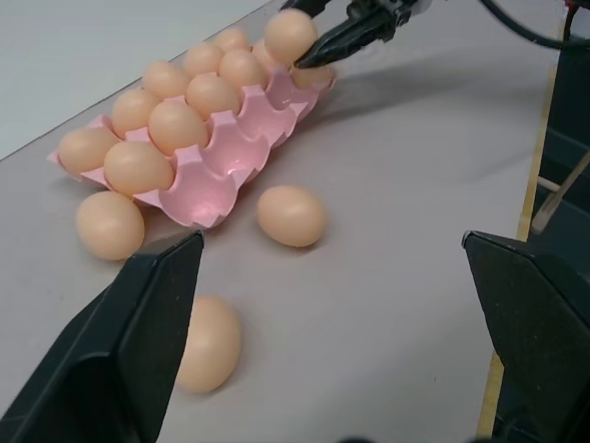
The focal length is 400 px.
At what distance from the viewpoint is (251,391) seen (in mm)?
197

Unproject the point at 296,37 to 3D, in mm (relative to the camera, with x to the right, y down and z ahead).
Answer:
(1, -136, 290)

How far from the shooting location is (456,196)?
29.7cm

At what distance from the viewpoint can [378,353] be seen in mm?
212

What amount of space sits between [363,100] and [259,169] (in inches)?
6.08

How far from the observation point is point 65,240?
10.09 inches

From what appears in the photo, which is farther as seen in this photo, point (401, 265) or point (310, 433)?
point (401, 265)

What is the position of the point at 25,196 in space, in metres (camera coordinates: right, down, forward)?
(-0.194, -0.018, 0.282)

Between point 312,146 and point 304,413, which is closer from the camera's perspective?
point 304,413

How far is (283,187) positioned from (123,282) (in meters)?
0.186

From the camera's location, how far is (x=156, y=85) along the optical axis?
1.006ft

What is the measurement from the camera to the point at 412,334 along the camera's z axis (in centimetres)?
22.0

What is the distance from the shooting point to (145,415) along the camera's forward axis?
0.219ft

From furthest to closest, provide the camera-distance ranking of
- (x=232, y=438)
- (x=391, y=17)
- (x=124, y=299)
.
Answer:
(x=391, y=17), (x=232, y=438), (x=124, y=299)

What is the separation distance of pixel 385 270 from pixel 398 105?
7.60 inches

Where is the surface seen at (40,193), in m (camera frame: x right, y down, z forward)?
(-0.184, -0.020, 0.284)

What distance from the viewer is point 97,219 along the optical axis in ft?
0.760

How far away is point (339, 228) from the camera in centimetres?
27.0

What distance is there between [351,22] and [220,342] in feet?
0.805

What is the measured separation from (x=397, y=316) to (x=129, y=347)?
0.190 meters

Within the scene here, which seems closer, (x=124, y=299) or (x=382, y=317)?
(x=124, y=299)

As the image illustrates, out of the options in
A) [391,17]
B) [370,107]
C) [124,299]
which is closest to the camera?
[124,299]

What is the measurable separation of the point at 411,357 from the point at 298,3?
10.67 inches
